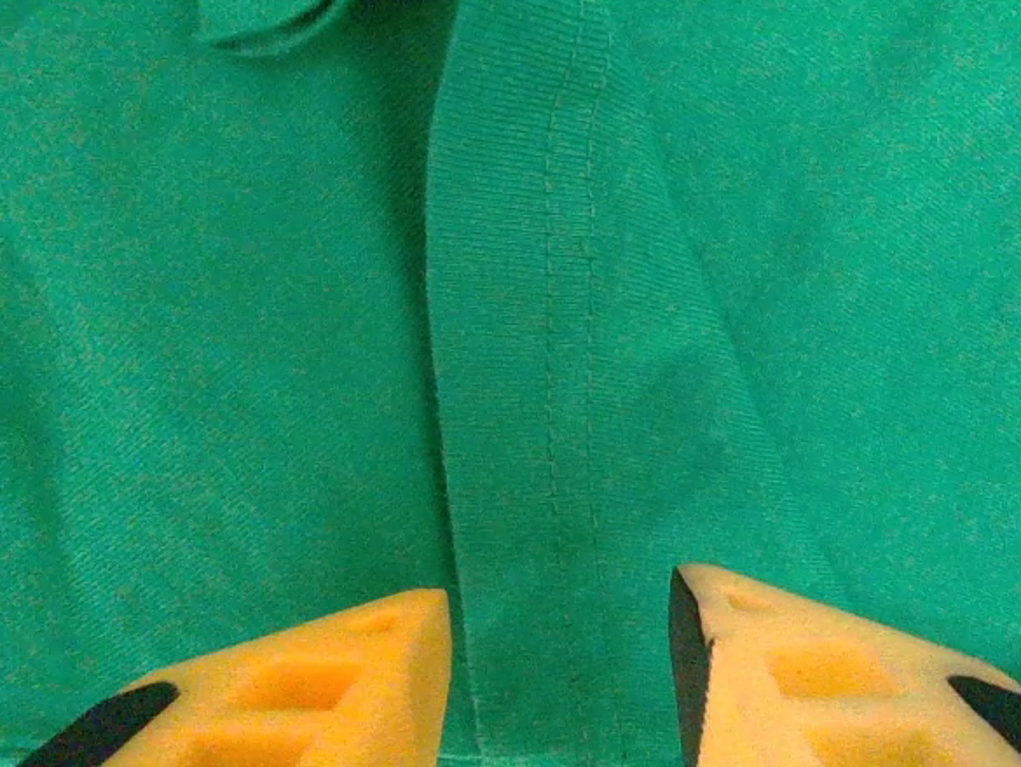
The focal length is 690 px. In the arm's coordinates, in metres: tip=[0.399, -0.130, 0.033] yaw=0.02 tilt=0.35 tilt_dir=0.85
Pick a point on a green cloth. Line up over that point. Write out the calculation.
Green cloth: at (517, 269)
Spot straight below the gripper: (537, 554)
Error right in the picture ≈ -0.002 m
Error up in the picture ≈ 0.045 m
Picture right, in the arm's axes = (cos(yaw), sin(yaw)) = (cos(0.02), sin(0.02)) = (1.000, 0.020)
Picture up, in the arm's axes = (-sin(yaw), cos(yaw)) = (-0.020, 1.000)
Move = error right × picture right + error up × picture up = -0.002 × (1.000, 0.020) + 0.045 × (-0.020, 1.000) = (-0.003, 0.045) m
Target = tip + move = (0.399, -0.130) + (-0.003, 0.045) = (0.396, -0.085) m
Length of the move = √((-0.003)² + 0.045²) = 0.045 m
Lined up already (within 0.02 m)? 0.045 ≥ 0.02, so no
